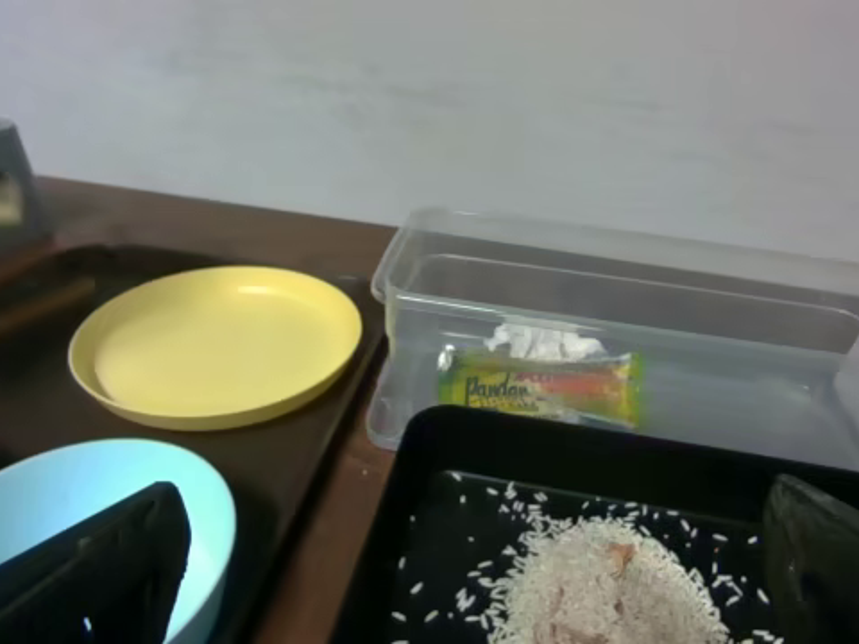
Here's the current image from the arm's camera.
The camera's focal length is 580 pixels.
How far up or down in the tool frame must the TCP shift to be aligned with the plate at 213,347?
Shift 113 millimetres down.
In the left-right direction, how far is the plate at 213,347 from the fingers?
173 millimetres to the left.
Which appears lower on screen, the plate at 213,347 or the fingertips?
In the picture, the fingertips appear lower than the plate at 213,347.
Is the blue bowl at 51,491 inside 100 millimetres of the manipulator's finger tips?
no
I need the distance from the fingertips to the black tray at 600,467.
228 millimetres from the fingertips.
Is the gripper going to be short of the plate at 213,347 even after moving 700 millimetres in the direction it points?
no
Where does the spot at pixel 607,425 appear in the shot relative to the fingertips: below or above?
The spot at pixel 607,425 appears above the fingertips in the shot.
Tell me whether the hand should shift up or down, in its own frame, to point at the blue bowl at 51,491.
Go down.
